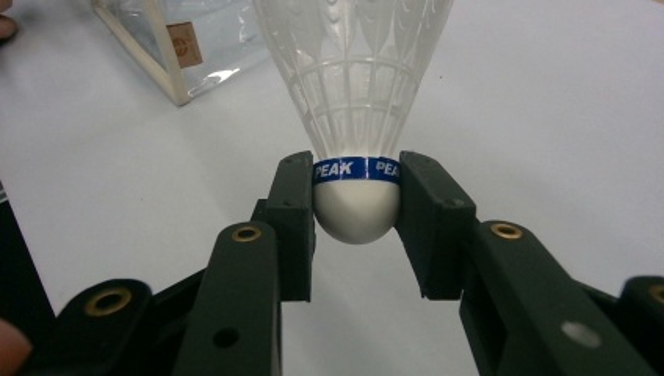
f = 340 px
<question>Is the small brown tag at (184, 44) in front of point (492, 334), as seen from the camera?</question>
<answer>No</answer>
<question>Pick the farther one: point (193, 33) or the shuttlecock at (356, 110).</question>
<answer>Point (193, 33)</answer>
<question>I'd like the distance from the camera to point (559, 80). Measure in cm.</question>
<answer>Around 25.3 cm</answer>
